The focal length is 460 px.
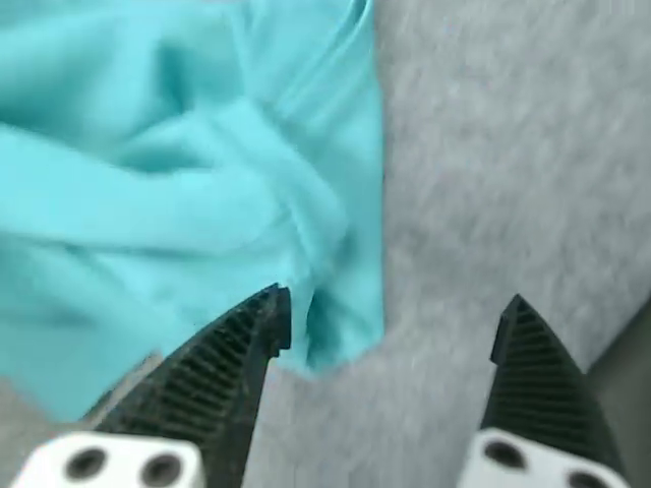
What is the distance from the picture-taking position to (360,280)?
17.9cm

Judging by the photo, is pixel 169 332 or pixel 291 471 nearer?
pixel 169 332

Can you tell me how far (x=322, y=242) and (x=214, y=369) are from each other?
0.082 metres

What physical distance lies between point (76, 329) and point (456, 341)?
149mm

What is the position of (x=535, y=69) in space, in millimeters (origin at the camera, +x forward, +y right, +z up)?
(165, 77, 60)

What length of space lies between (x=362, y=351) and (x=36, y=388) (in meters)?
0.132

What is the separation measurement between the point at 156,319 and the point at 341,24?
0.124m

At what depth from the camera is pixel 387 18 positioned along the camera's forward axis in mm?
160

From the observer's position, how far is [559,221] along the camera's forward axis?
17.7 cm

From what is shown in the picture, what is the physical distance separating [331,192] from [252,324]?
0.069 m

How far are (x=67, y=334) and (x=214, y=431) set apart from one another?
0.414ft

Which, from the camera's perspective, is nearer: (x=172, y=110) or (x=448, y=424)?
(x=172, y=110)

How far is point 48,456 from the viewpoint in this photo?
71 millimetres

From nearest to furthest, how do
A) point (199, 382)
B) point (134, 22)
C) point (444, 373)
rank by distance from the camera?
point (199, 382) < point (134, 22) < point (444, 373)

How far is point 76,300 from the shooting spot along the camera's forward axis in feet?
0.575

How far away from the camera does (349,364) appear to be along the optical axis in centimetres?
18.7

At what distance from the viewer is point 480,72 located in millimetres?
164

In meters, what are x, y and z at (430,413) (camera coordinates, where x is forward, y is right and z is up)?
(0.193, 0.046, -0.072)

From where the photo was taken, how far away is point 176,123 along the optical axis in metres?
0.161

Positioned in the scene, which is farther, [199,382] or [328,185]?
[328,185]

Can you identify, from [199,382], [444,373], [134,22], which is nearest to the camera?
[199,382]

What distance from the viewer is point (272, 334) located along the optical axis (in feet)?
0.389

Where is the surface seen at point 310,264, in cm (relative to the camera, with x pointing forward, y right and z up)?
(17.3, -0.3, -1.0)
